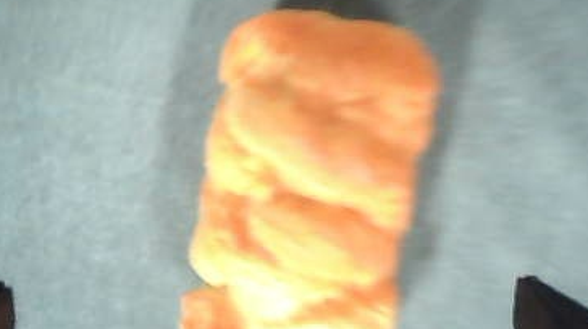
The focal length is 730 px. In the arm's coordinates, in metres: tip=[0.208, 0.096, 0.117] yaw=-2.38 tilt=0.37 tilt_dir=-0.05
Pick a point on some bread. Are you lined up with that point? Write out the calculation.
Bread: pixel (307, 212)
Where the gripper would land: (331, 221)
Gap right in the image ≈ -0.006 m
Gap up in the image ≈ 0.002 m
Image right, in the arm's axes = (cos(yaw), sin(yaw)) = (cos(-2.38), sin(-2.38)) = (-0.724, -0.690)
Image up, in the arm's axes = (-sin(yaw), cos(yaw)) = (0.690, -0.724)
Move = gap right * image right + gap up * image up = -0.006 * (-0.724, -0.690) + 0.002 * (0.690, -0.724) = (0.006, 0.003) m
New position = tip + move = (0.208, 0.096) + (0.006, 0.003) = (0.214, 0.099) m
Length of the move = sqrt(0.006^2 + 0.003^2) = 0.007 m
Lined up (within 0.02 m)? 0.007 < 0.02, so yes
